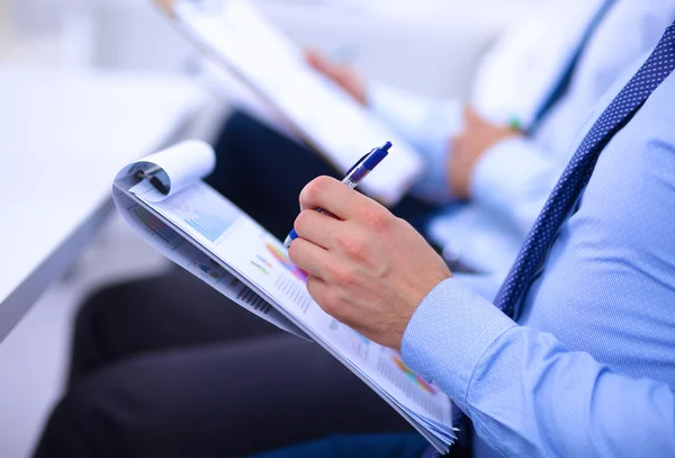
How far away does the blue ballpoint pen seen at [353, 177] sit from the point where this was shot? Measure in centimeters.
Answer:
71.0 centimeters
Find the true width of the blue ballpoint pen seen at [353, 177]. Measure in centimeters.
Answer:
1.3 centimeters
